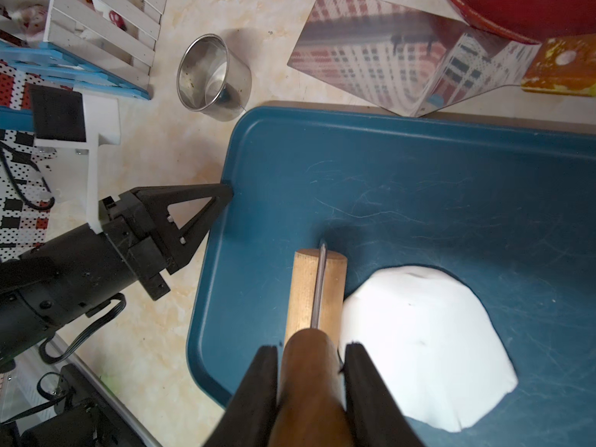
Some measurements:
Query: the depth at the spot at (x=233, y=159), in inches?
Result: Roughly 10.6in from the viewpoint.
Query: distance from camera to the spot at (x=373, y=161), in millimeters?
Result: Its depth is about 202mm.
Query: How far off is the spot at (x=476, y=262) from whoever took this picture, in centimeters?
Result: The depth is 16.7cm.
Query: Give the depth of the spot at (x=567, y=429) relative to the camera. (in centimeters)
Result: I'd say 14.3cm.
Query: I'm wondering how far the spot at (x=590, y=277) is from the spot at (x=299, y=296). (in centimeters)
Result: Close to 16.9cm.
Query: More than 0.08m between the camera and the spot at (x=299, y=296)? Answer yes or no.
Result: Yes
